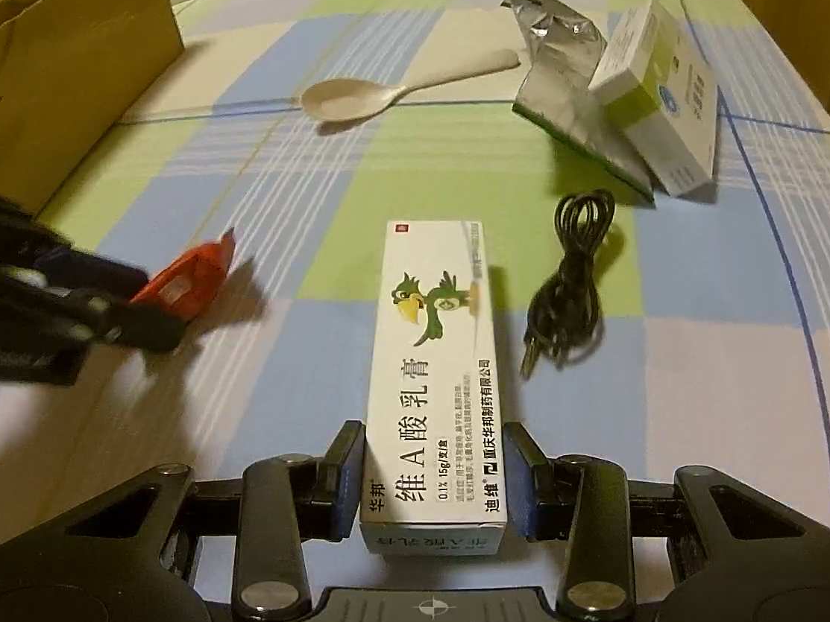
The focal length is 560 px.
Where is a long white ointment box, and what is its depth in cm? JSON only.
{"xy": [435, 375], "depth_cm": 15.1}
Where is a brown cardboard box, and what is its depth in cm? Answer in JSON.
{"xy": [24, 85], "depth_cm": 28.7}
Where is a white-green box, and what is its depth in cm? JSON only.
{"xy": [662, 100], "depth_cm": 23.6}
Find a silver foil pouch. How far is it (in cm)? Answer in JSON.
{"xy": [565, 85], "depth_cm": 25.2}
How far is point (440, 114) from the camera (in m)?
0.34
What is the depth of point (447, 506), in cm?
12.5
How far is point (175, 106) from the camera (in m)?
0.40
